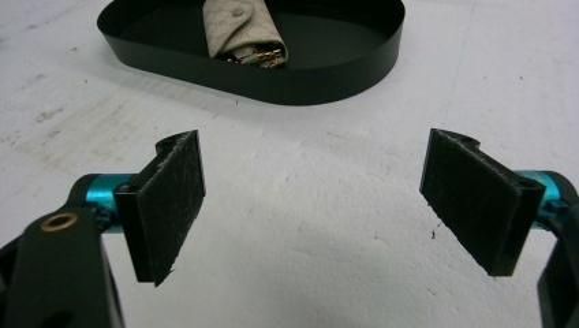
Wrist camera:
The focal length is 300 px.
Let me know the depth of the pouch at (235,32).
9.3 inches.
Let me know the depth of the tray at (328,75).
7.6 inches.
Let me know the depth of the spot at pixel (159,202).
3.0 inches.
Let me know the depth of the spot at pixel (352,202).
6.2 inches.
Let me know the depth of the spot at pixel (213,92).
9.3 inches.
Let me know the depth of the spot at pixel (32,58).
12.5 inches.
